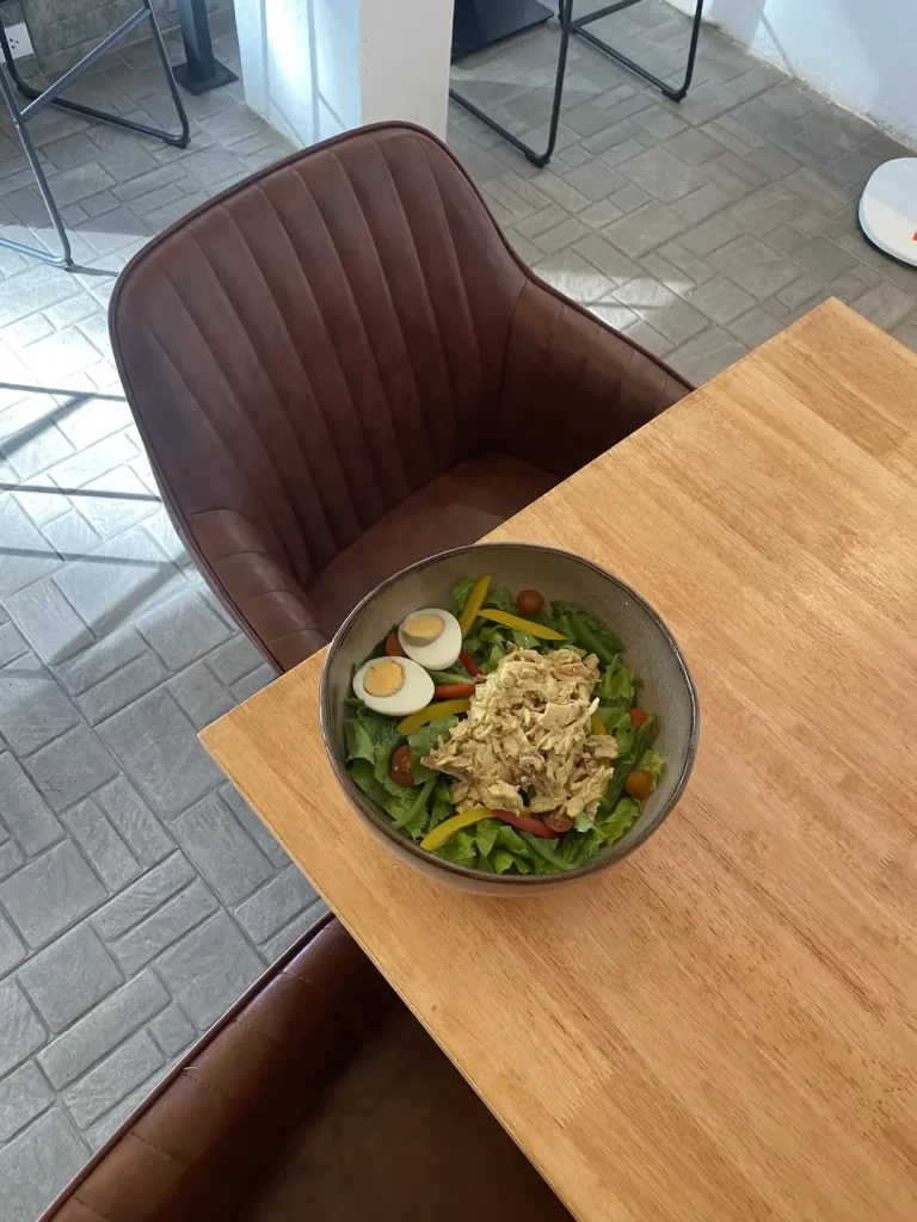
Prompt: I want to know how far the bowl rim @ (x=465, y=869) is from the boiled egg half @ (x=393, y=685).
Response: Around 0.140 meters, point to point.

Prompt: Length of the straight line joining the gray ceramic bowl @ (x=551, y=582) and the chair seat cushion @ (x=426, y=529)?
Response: roughly 0.383 meters

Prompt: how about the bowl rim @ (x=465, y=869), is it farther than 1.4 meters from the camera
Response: Nope

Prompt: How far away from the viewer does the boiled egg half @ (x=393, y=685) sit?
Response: Estimated at 0.873 meters.

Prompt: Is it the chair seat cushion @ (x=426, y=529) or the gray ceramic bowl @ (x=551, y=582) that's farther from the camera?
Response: That's the chair seat cushion.

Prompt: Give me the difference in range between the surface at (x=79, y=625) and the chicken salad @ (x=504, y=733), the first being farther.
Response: 0.711 meters behind.

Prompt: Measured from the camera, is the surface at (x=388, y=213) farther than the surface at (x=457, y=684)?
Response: Yep

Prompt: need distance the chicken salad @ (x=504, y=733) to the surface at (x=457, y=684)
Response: Looks like 0.054 meters.

